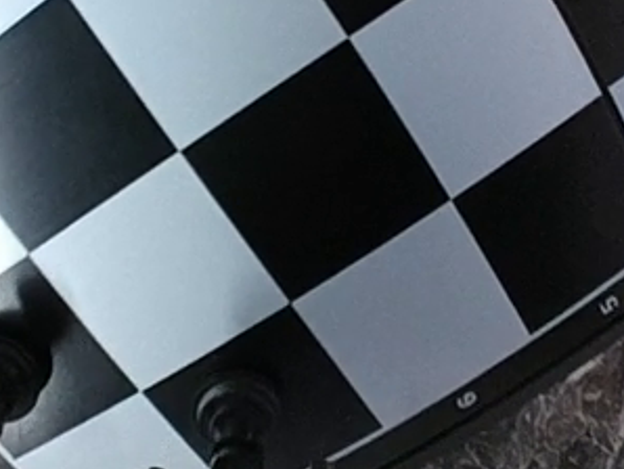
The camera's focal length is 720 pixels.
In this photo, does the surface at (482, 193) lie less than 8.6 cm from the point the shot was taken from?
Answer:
no
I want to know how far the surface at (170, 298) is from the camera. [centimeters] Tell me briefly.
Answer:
Close to 11.8 cm.
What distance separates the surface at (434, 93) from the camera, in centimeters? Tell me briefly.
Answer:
Around 11.0 cm.
